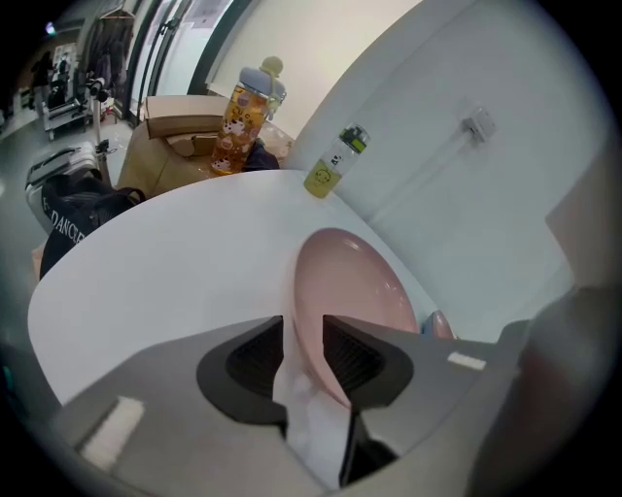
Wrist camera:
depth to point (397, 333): 2.5 in
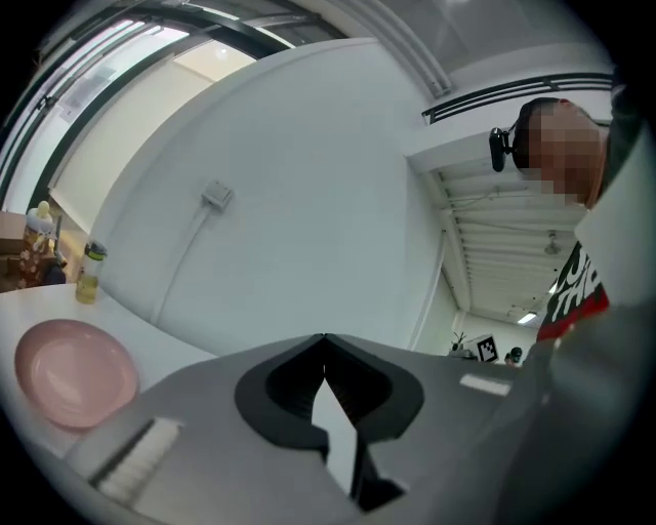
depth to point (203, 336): 17.5 in
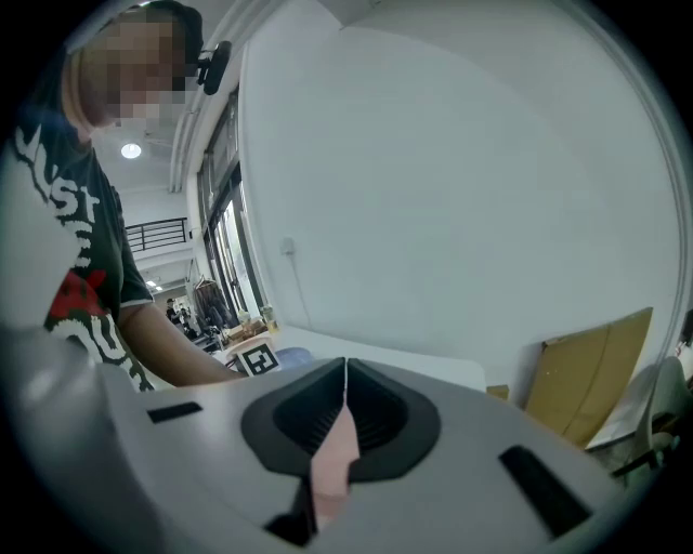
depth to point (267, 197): 36.0 in
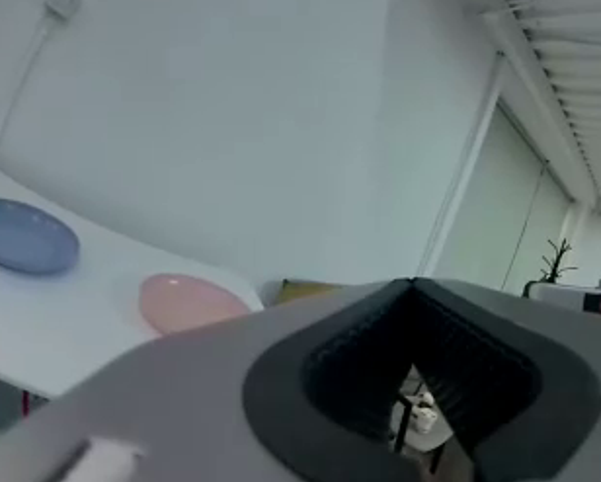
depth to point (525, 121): 77.5 in
